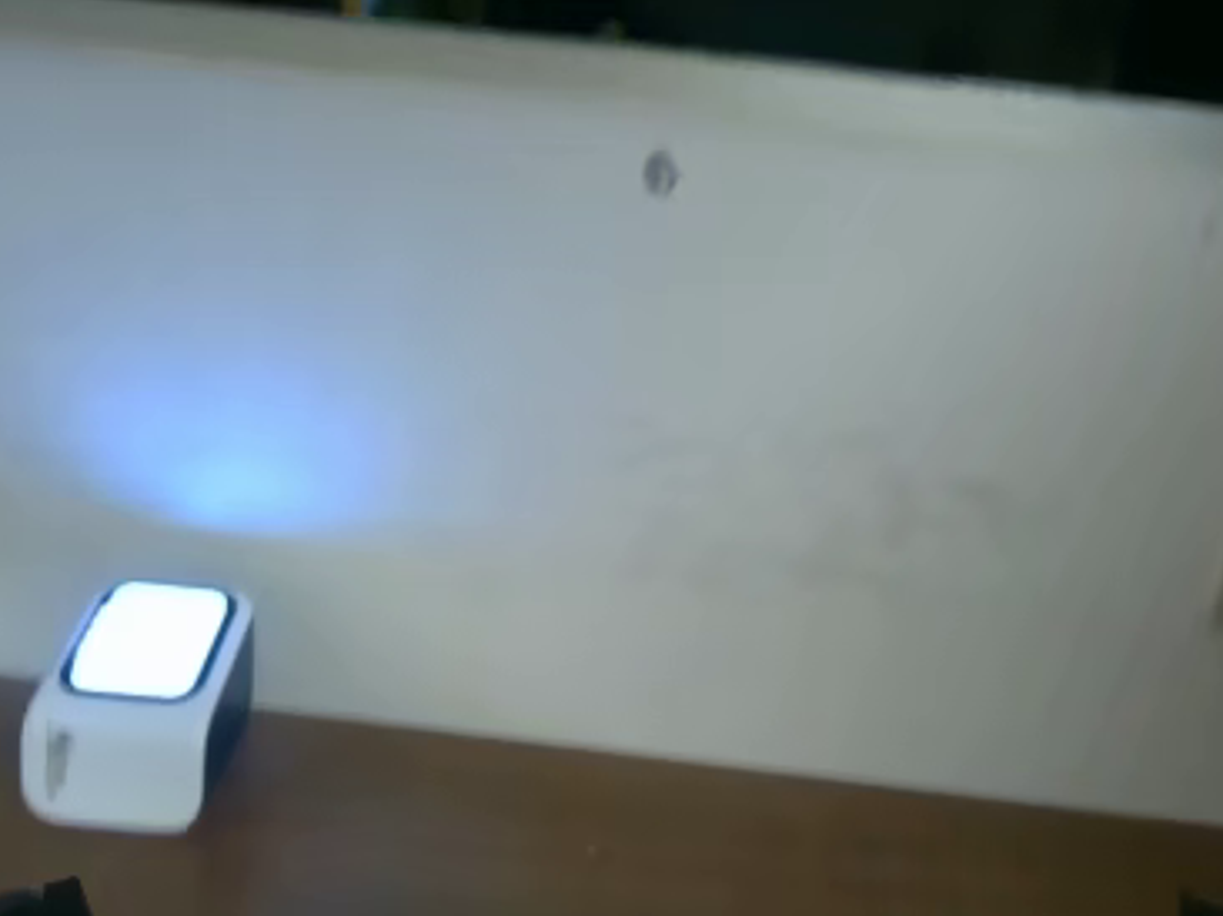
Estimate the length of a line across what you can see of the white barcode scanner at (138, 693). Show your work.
Real size: about 13.7 cm
Edges: (125, 831), (150, 584)
Size in the image = sqrt((150 - 125)^2 + (831 - 584)^2) = 248 px
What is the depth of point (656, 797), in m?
0.62
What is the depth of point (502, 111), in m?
0.54
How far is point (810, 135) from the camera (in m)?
0.54
